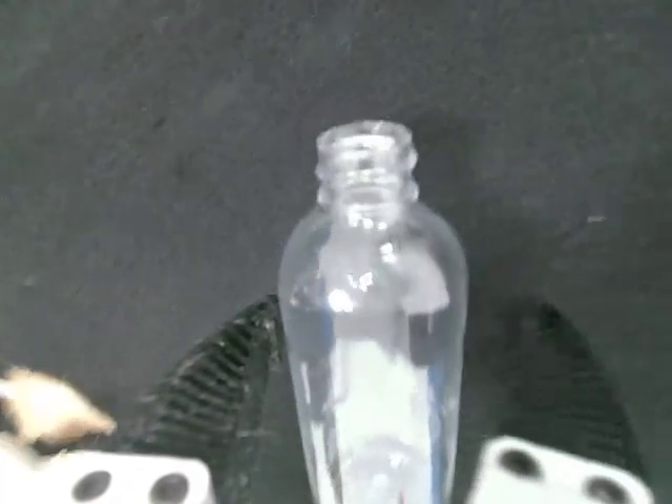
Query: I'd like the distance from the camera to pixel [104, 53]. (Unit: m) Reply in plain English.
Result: The depth is 0.109 m.
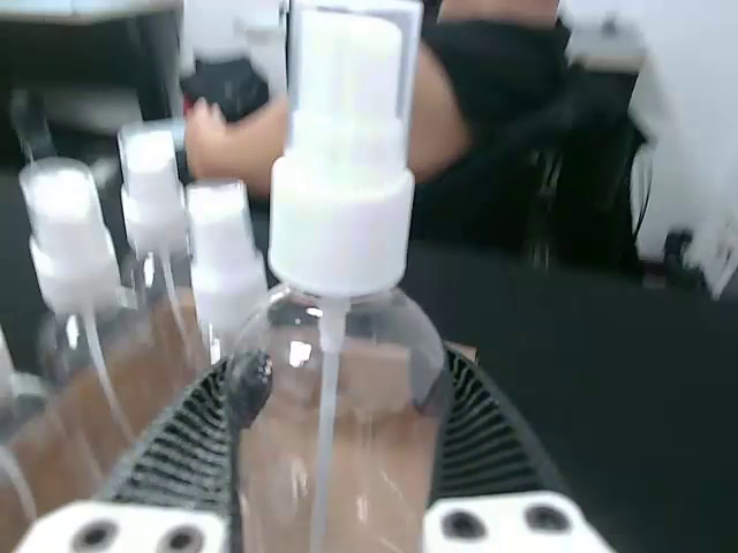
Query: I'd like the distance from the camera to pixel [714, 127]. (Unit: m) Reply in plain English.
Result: The depth is 1.317 m.
